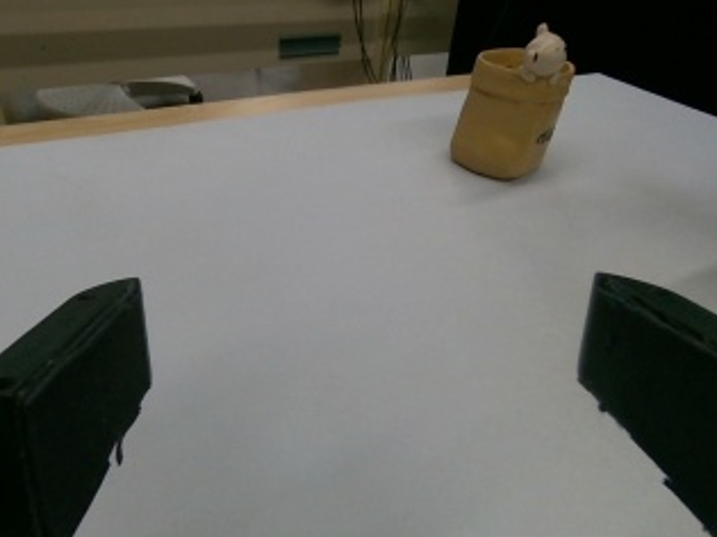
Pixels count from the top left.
Q: What's the length of the vector from the point at (433, 431) to the point at (62, 285) (centimeters)? Reply in plain English.
A: In the real scene, the point at (433, 431) and the point at (62, 285) are separated by 19.5 cm, point to point.
Q: Determine whether the point at (242, 89) or the point at (372, 333) is closer to the camera. Reply in plain English.
A: Between the point at (242, 89) and the point at (372, 333), the one that comes first in depth is the point at (372, 333).
Q: How much distance separates the camera from the point at (376, 331) (centimeters)? Reply in plain English.
A: In this image, the depth of the point at (376, 331) is roughly 24.4 cm.
Q: Is the point at (62, 285) at a shallower depth than the point at (433, 431)?
A: no
Q: Tell me how far into the scene the point at (260, 485) sits, measured from the camera. Answer in centimeters. Reply in plain English.
A: The picture puts the point at (260, 485) at a depth of 17.5 cm.
Q: How far away does the point at (440, 192) sit from the point where this was shot (centimeters)? Reply in plain English.
A: The range from the camera to the point at (440, 192) is 36.2 cm.
Q: Estimate the real-world distance between the point at (242, 89) and the point at (440, 192). Answer in centimeters. Reply in plain English.
A: The point at (242, 89) and the point at (440, 192) sit about 189.2 cm from each other.
